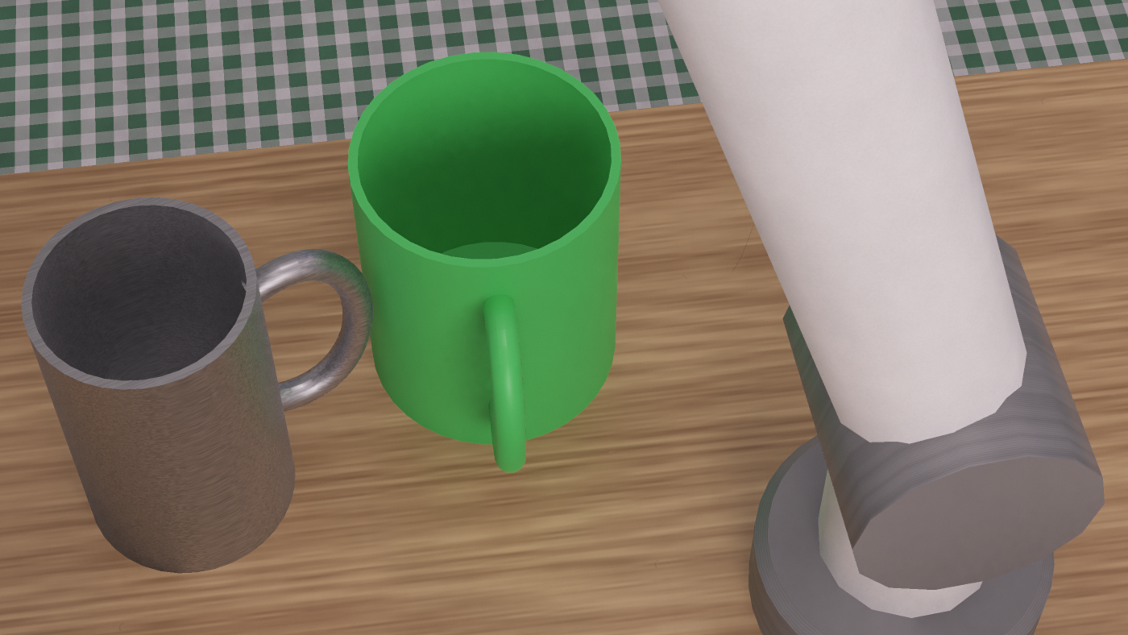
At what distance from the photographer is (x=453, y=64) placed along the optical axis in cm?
72.1

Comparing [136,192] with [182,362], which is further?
[136,192]

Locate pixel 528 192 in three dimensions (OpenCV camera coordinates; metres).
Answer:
(-0.012, -0.044, 0.777)

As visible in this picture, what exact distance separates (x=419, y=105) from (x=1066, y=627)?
0.27 metres

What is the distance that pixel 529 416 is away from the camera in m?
0.75

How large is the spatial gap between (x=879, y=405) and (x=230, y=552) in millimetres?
248

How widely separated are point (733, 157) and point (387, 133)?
0.25m

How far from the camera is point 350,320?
0.72 metres

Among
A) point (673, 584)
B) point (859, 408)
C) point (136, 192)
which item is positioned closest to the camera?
point (859, 408)

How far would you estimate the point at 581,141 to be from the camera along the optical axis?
0.73 metres

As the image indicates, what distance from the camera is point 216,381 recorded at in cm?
65.4

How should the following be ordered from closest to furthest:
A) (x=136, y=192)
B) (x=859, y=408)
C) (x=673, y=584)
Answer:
(x=859, y=408)
(x=673, y=584)
(x=136, y=192)

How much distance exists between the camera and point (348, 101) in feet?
6.16

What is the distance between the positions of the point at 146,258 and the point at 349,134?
1.17m

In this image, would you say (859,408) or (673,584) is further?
(673,584)

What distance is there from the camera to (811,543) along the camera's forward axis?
2.298 feet

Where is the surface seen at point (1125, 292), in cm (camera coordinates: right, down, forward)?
(20.1, -0.9, 79.7)

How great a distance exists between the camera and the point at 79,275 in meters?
0.69

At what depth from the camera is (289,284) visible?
26.99 inches

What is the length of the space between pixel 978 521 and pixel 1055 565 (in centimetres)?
13.3

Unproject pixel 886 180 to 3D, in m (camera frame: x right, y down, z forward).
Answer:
(0.071, -0.030, 0.493)

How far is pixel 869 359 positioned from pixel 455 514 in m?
0.23

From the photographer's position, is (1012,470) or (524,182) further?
(524,182)
